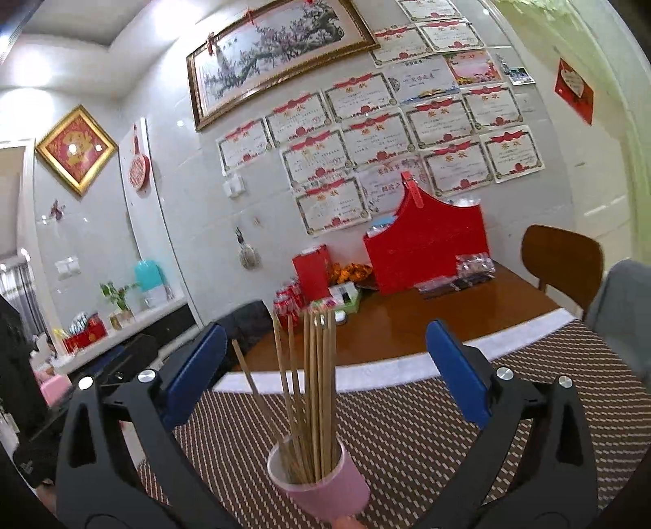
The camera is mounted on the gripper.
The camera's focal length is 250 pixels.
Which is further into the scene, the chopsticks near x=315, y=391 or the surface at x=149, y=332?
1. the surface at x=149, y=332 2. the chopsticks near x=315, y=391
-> 1. the surface at x=149, y=332
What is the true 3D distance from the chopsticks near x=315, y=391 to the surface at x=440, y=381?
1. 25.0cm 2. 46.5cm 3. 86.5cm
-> 1. 25.0cm
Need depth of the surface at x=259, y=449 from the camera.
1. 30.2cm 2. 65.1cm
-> 1. 30.2cm
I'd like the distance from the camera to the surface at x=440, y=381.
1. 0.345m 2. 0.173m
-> 1. 0.345m
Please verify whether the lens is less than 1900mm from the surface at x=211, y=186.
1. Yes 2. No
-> 1. Yes
